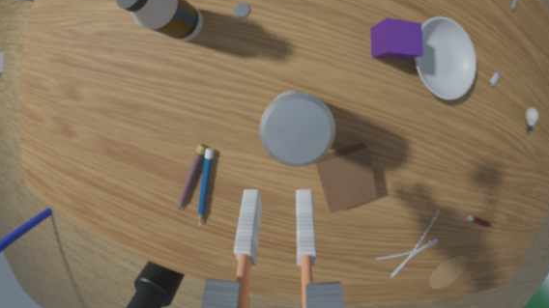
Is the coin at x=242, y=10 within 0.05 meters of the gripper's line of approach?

Nope.

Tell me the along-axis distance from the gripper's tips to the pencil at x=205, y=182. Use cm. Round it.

About 12 centimeters.

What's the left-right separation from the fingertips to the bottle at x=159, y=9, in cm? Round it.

Left 11 centimeters.

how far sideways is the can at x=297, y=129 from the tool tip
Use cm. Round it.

Right 1 centimeter.

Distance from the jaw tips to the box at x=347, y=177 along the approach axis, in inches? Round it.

About 4 inches.

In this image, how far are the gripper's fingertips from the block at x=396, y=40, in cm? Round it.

About 21 centimeters.

